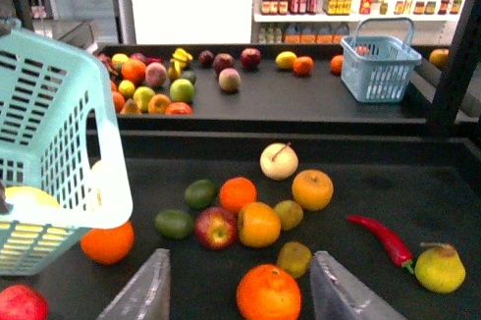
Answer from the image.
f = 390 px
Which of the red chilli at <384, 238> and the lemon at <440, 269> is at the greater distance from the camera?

the red chilli

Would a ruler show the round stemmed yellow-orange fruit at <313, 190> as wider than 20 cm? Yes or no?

no

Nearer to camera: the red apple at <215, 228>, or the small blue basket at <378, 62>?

the red apple

